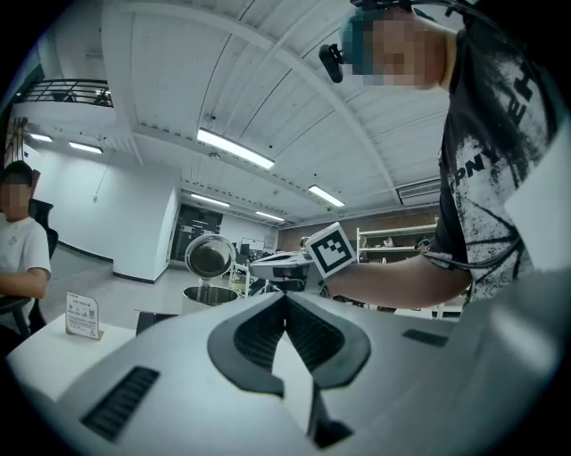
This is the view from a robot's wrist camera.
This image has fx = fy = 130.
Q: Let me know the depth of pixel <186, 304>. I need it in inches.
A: 8.4 in, roughly.
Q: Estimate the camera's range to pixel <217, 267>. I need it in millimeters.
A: 340 mm or so.
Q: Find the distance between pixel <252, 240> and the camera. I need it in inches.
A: About 181.4 in.
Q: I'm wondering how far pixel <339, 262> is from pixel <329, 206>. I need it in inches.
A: Somewhere around 157.6 in.
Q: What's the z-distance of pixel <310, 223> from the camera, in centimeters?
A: The camera is 509.9 cm from pixel <310, 223>.
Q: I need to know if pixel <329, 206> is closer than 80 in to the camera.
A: No
